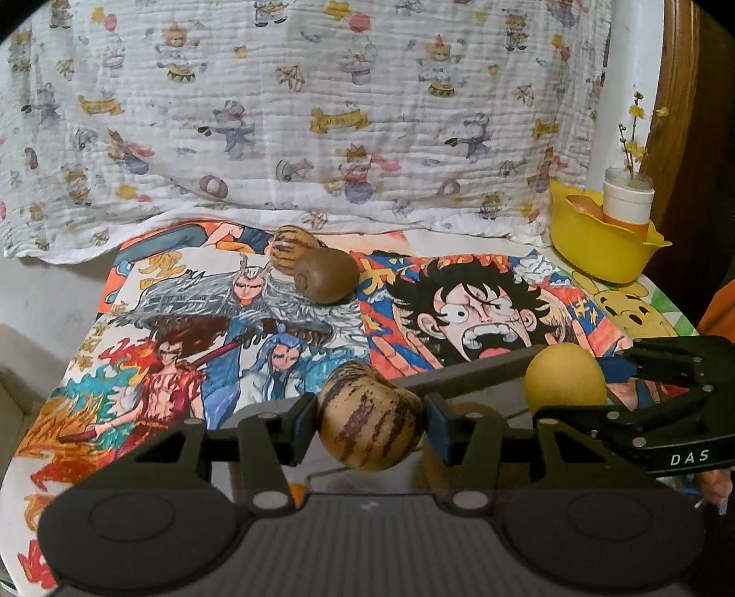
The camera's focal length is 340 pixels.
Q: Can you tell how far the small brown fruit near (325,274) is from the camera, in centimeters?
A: Roughly 30.2 cm.
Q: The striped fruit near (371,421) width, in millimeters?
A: Approximately 46 mm.
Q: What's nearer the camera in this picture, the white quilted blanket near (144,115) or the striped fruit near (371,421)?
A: It's the striped fruit.
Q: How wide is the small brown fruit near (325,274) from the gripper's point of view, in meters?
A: Something like 0.062 m.
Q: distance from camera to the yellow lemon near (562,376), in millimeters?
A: Approximately 172 mm.
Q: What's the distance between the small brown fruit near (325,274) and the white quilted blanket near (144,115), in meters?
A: Around 0.308 m.
